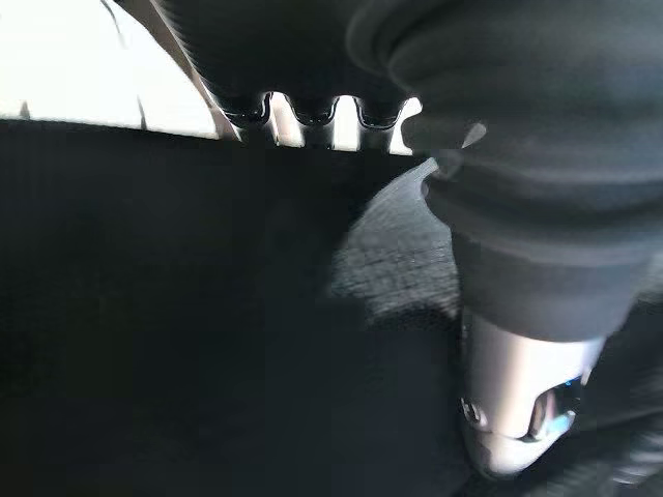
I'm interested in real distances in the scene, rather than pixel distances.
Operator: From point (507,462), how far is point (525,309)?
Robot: 5.0 centimeters
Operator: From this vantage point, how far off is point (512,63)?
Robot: 4.6 centimeters
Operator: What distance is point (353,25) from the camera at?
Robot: 7.3 centimeters
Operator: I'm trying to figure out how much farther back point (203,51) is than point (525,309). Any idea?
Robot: 2.9 centimeters
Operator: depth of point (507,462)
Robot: 8.4 centimeters
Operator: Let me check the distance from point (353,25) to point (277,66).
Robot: 2.7 centimeters
